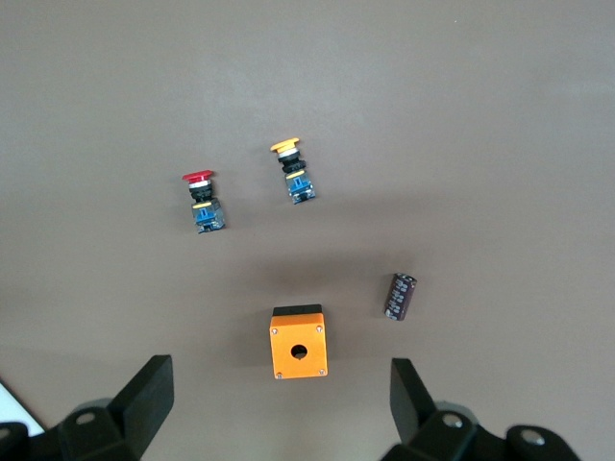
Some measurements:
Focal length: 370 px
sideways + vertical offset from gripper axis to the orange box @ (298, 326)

left: 0.1 in, down: 4.0 in

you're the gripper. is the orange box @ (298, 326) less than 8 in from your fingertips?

no

